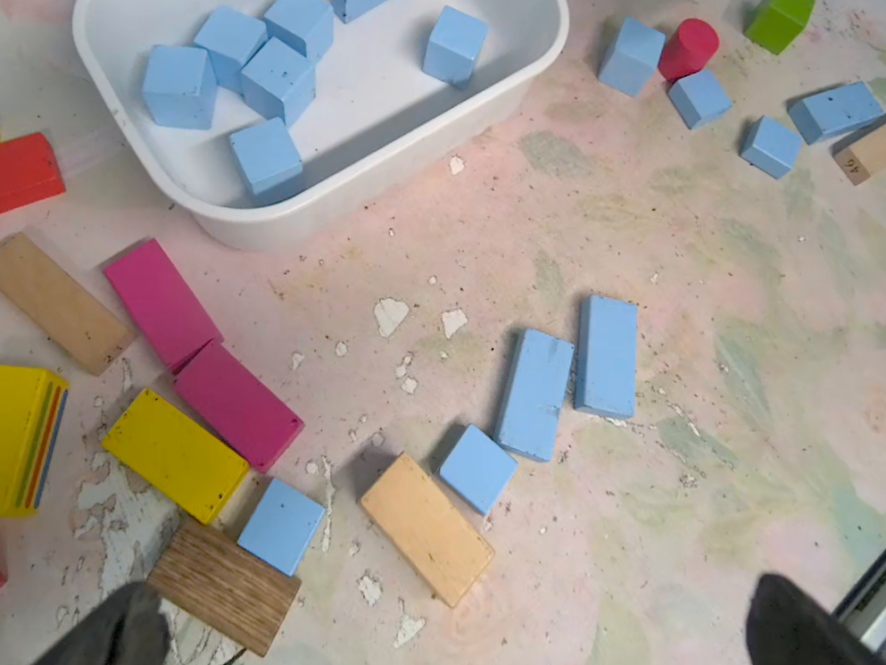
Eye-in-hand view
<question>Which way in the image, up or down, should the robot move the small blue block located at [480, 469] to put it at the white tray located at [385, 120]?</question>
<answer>up</answer>
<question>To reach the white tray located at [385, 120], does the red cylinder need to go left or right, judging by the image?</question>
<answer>left</answer>
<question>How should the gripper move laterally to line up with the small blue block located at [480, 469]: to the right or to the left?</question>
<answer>right</answer>
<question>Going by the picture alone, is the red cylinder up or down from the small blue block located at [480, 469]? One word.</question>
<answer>up</answer>
